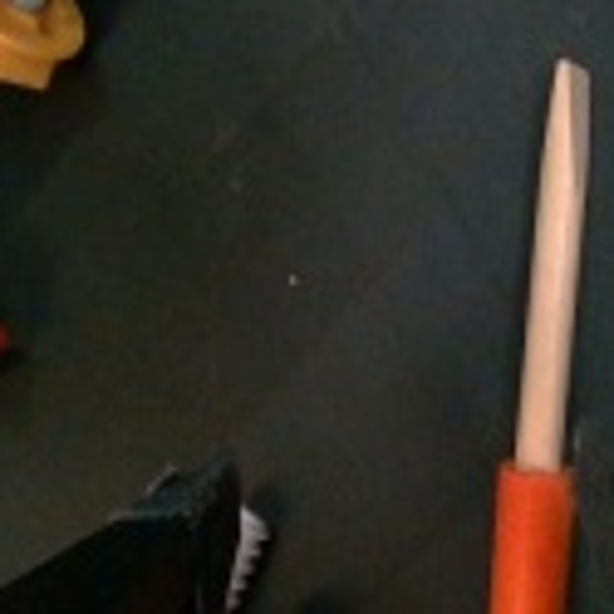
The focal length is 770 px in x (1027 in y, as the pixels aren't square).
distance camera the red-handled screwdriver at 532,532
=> 7.5 inches
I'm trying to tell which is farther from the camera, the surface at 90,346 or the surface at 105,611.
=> The surface at 90,346
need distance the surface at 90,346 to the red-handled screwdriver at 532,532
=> 5.3 inches
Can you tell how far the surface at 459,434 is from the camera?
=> 8.2 inches
